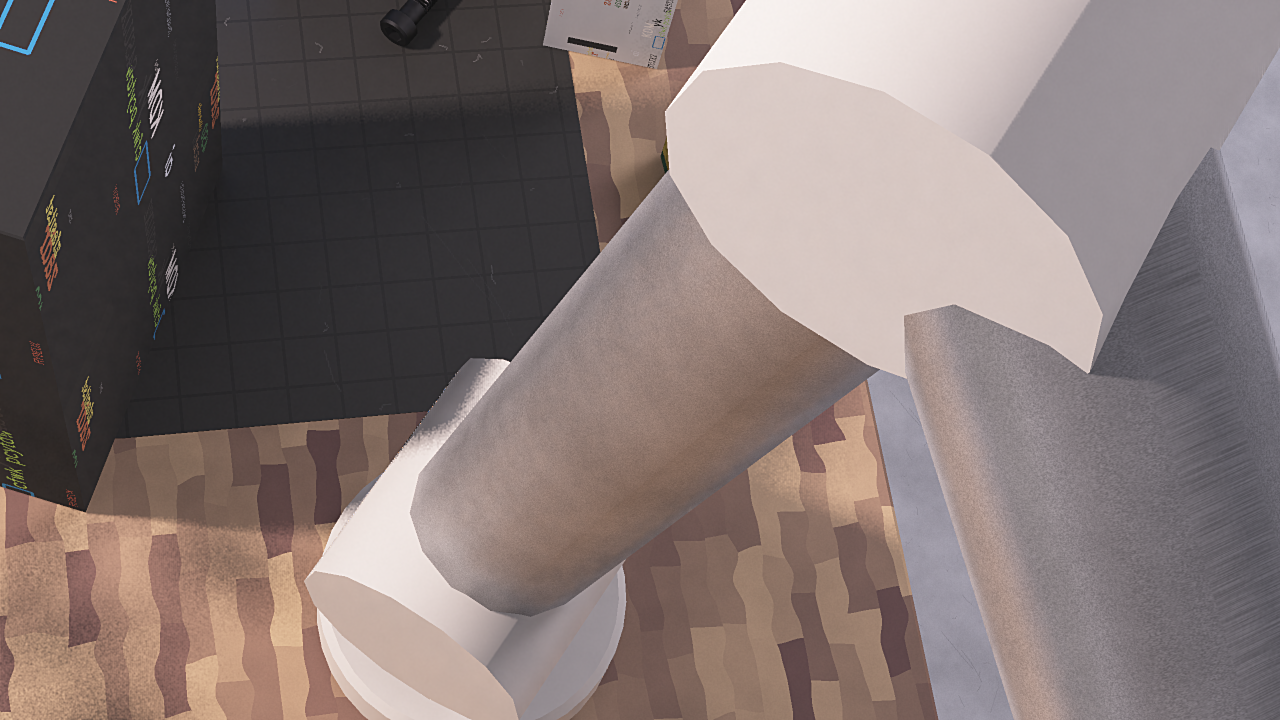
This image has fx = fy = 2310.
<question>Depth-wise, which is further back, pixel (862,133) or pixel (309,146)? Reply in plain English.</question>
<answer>For pixel (862,133) versus pixel (309,146), the deeper object is pixel (309,146).</answer>
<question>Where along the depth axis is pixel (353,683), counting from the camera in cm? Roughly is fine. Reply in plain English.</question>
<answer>Measured from the camera, pixel (353,683) is 104 centimeters away.</answer>
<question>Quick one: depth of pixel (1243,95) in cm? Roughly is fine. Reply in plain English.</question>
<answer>Looking through the camera, pixel (1243,95) is about 52 centimeters away.</answer>
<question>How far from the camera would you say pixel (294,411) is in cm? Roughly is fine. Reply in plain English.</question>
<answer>The estimated depth of pixel (294,411) from the camera is 112 centimeters.</answer>
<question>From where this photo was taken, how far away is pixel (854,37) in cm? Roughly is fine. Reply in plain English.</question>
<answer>Measured from the camera, pixel (854,37) is 47 centimeters away.</answer>
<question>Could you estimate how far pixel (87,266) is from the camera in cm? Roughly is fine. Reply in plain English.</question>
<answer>The camera depth at pixel (87,266) is 92 centimeters.</answer>
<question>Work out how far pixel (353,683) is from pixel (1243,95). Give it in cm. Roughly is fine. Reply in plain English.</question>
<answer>The actual distance between pixel (353,683) and pixel (1243,95) is close to 61 centimeters.</answer>
